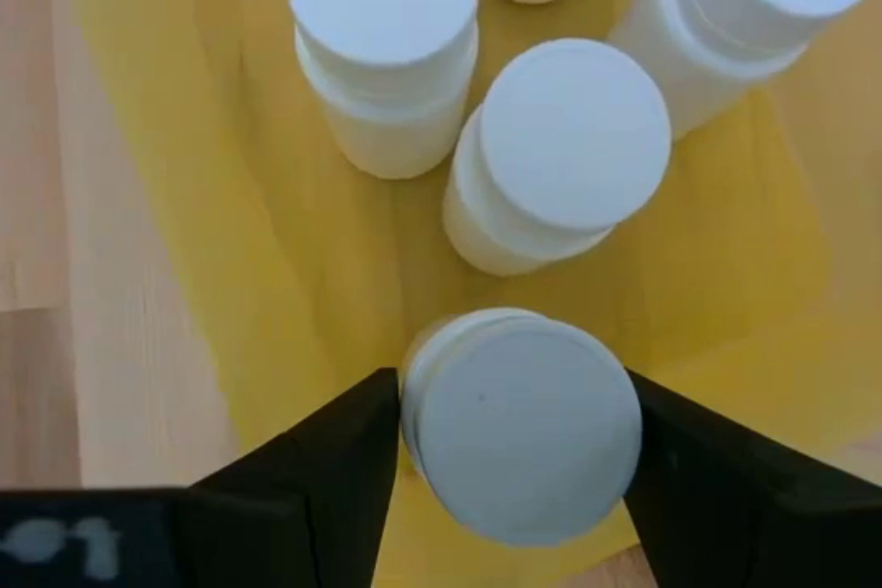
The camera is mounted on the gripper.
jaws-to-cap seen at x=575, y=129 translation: right by 11 millimeters, up by 52 millimeters, forward by 5 millimeters
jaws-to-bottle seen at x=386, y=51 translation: left by 23 millimeters, up by 65 millimeters, forward by 7 millimeters
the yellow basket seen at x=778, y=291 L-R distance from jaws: right by 96 millimeters
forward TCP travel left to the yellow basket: 70 millimeters
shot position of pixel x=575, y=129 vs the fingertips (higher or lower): higher
